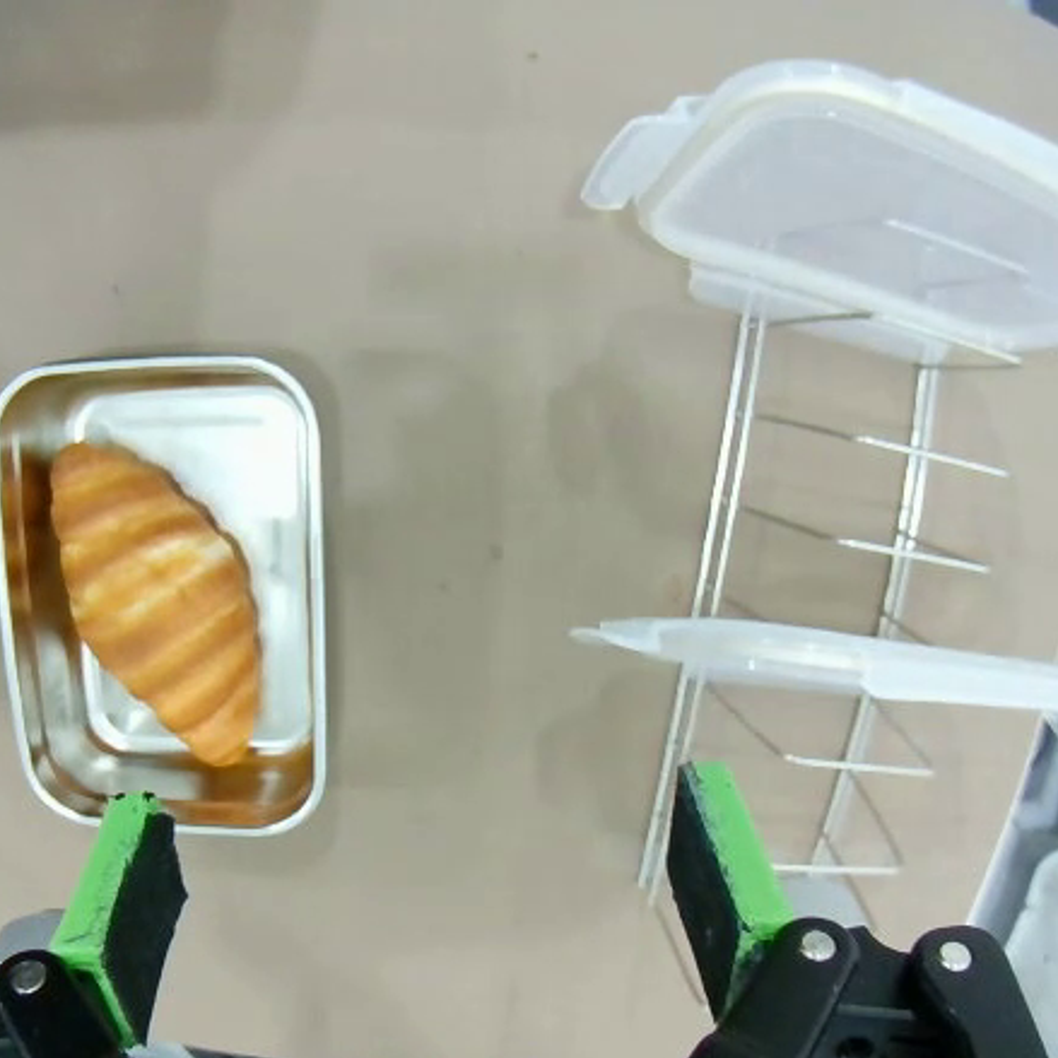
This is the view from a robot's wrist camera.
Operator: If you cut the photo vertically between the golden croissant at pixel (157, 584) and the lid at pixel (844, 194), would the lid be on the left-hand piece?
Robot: No
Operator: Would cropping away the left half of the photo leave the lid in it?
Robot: Yes
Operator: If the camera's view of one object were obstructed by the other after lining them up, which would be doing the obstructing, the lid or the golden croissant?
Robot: The lid
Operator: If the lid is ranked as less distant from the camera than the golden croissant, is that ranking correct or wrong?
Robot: Correct
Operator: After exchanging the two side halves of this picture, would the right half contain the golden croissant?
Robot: Yes
